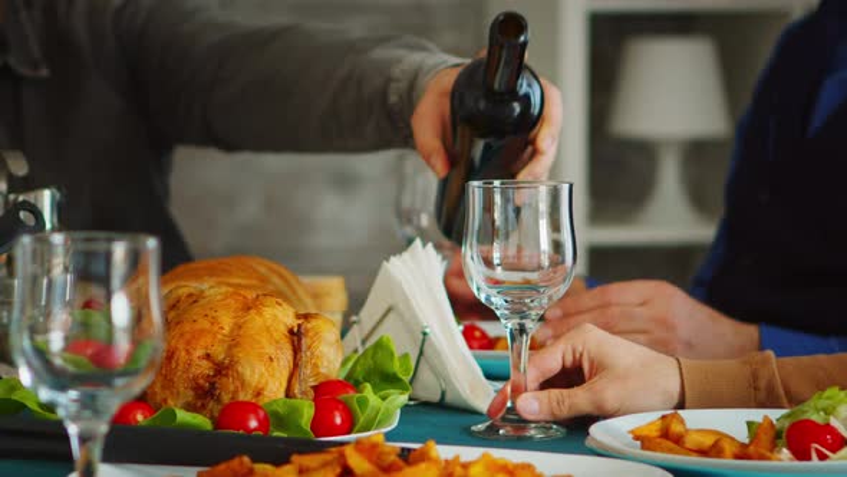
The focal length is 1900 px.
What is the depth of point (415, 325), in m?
1.441
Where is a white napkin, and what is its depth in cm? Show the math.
Pixel: (408, 323)
Edges: (384, 262), (470, 410)
Span in pixels = √((470 − 384)² + (410 − 262)²) = 171 px
Real span ≈ 13.0 cm
Distance from the camera = focal length × real span / span in pixels = 1900 × 13.0 / 171 = 144.4 cm
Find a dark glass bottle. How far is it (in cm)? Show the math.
Pixel: (490, 118)
Edges: (452, 239), (521, 17)
Span in pixels = √((521 − 452)² + (239 − 17)²) = 232 px
Real span ≈ 18.8 cm
Distance from the camera = focal length × real span / span in pixels = 1900 × 18.8 / 232 = 154.0 cm
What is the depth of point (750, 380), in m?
1.362
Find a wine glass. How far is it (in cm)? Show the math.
Pixel: (517, 273)
Edges: (517, 437), (520, 181)
Span in pixels = √((520 − 517)² + (437 − 181)²) = 256 px
Real span ≈ 17.6 cm
Distance from the camera = focal length × real span / span in pixels = 1900 × 17.6 / 256 = 130.6 cm
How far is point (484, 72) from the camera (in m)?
1.515
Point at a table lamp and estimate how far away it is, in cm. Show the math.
Pixel: (669, 112)
Edges: (669, 35), (669, 224)
Span in pixels = 224 − 35 = 189 px
Real span ≈ 29.2 cm
Distance from the camera = focal length × real span / span in pixels = 1900 × 29.2 / 189 = 293.5 cm
